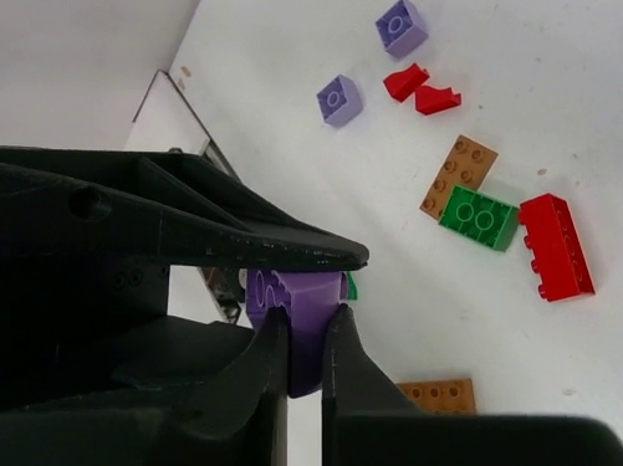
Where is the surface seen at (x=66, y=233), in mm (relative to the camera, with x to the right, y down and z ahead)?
(-59, 0, 121)

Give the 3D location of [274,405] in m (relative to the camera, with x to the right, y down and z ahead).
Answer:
(-0.006, 0.028, 0.078)

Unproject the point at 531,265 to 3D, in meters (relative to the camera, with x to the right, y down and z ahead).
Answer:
(0.135, 0.020, 0.296)

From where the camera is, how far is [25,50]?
633 millimetres

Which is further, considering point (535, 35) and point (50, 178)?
point (535, 35)

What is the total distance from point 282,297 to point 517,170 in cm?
25.4

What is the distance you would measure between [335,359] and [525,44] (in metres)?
0.325

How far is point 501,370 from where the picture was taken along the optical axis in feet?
1.081

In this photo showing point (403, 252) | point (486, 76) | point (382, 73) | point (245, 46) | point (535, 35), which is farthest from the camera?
point (245, 46)

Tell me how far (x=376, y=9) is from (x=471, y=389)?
335 millimetres

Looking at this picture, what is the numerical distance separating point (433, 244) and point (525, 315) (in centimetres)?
8.9

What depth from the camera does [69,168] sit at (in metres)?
0.141

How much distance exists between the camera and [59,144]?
0.736m

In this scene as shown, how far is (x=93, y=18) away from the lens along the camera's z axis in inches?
25.45

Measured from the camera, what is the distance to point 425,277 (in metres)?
0.381

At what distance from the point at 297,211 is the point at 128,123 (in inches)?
16.00

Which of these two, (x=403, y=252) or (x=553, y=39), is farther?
(x=403, y=252)

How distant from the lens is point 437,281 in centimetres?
37.3

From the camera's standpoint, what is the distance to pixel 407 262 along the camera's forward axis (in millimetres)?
395

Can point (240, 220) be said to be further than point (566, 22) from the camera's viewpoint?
No

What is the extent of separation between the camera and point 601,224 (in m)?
0.294

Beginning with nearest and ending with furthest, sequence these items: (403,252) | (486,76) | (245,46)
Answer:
(486,76)
(403,252)
(245,46)

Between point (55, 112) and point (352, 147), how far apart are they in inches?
18.76
